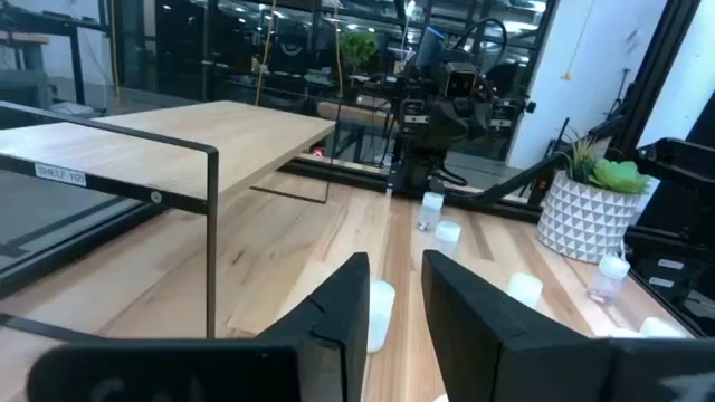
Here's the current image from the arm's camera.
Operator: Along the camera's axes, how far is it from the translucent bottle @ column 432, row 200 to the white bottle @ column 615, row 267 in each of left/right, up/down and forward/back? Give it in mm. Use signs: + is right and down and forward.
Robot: (213, 90, -140)
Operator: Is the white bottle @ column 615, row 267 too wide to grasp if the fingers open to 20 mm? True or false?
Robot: true
